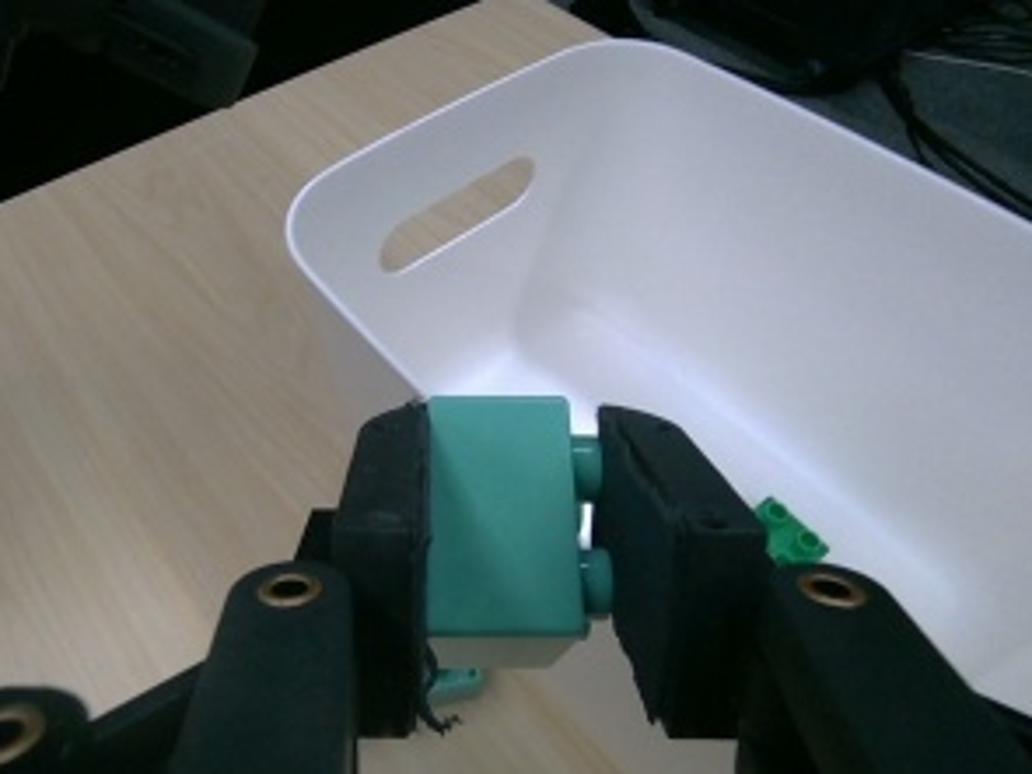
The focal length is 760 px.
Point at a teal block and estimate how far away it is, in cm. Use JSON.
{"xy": [505, 530], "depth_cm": 9.5}
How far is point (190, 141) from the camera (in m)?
0.513
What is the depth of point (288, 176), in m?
0.488
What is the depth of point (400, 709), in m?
0.076
